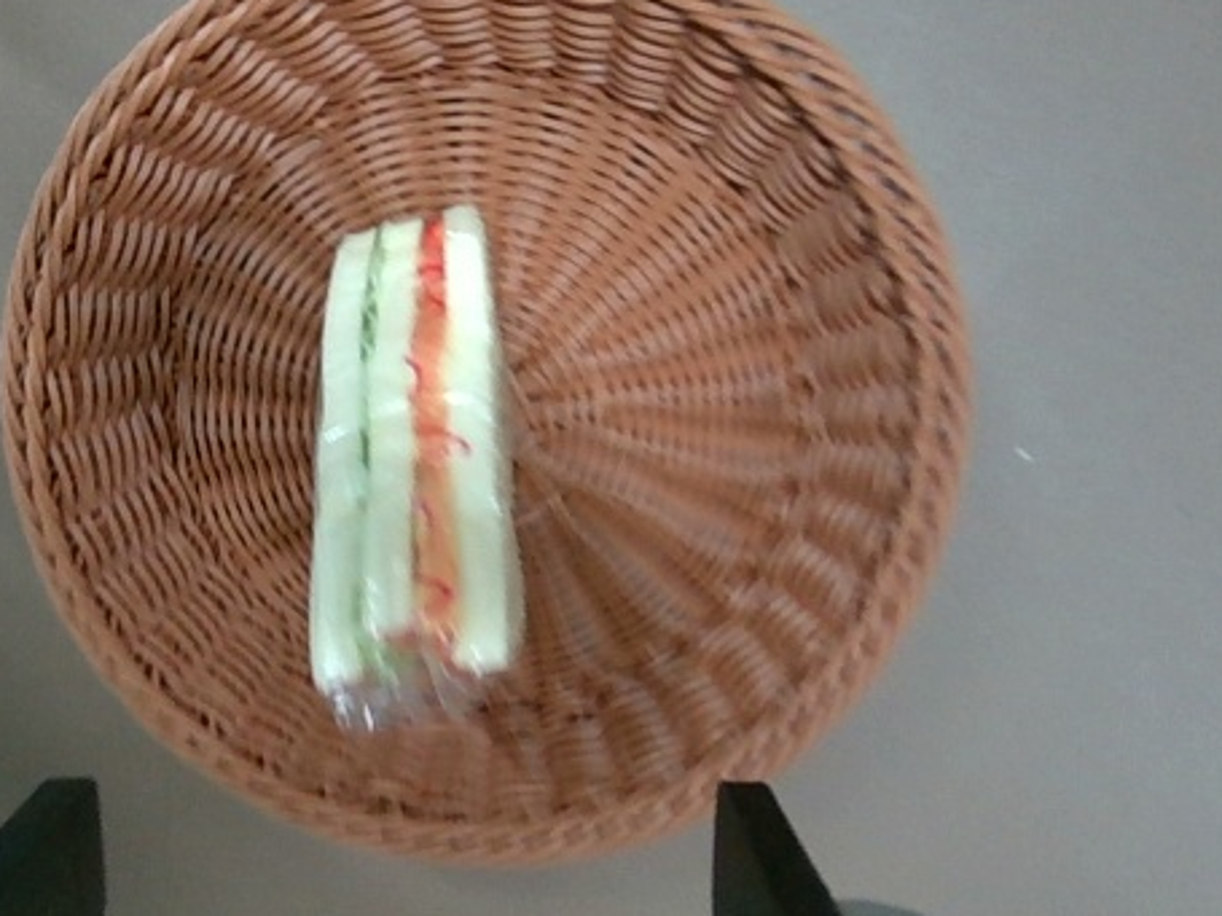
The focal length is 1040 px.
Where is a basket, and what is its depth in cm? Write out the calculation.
Location: (734, 321)
Edges: (10, 304), (961, 463)
Size in the image = √((961 - 10)² + (463 - 304)²) = 964 px
Real size ≈ 28.9 cm
Distance = focal length × real size / size in the image = 1040 × 28.9 / 964 = 31.2 cm
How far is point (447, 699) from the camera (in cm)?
26.1
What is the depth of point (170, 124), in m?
0.312
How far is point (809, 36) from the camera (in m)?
0.283
